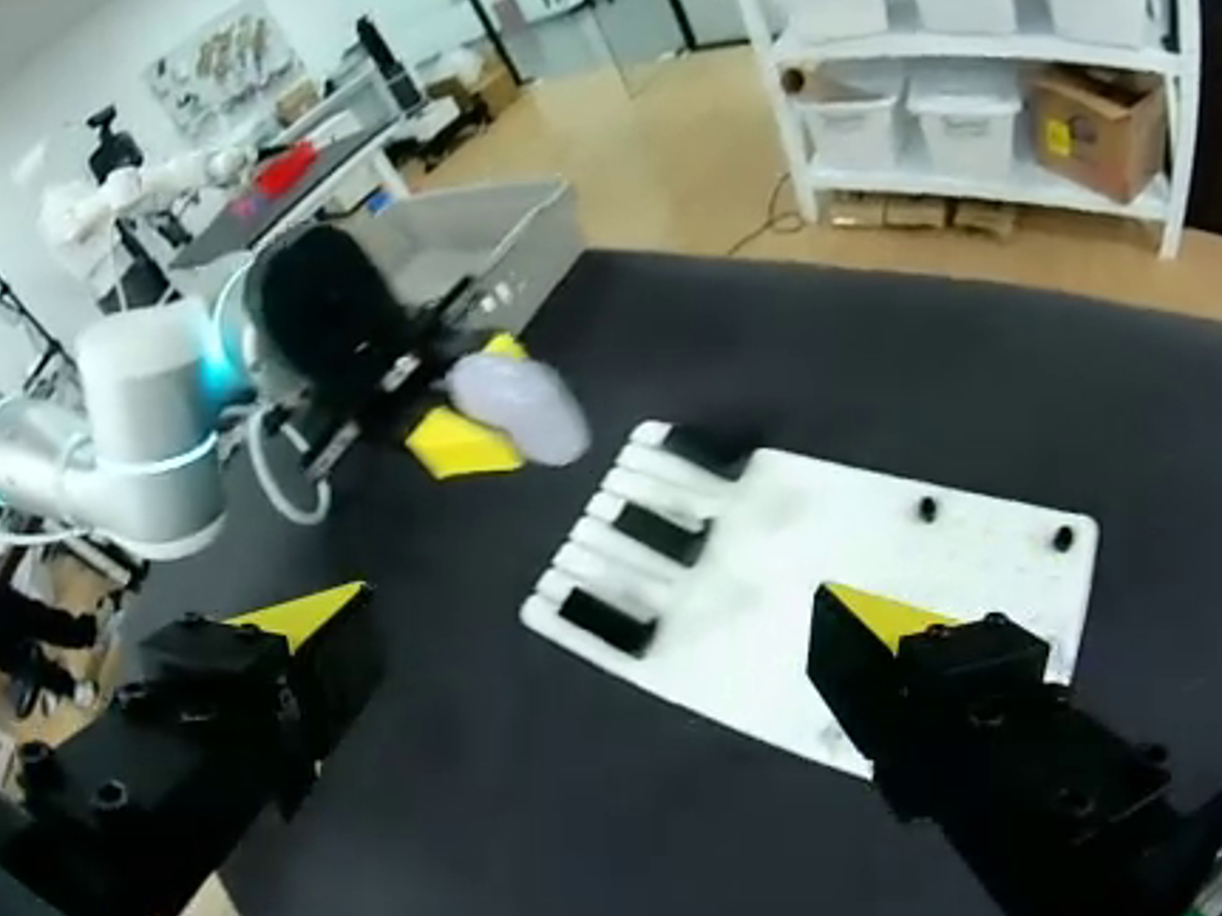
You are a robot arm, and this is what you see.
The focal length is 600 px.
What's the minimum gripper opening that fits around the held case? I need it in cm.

3.1

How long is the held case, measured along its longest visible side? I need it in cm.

5.8

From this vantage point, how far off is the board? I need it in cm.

27.2

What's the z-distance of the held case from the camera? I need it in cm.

21.5

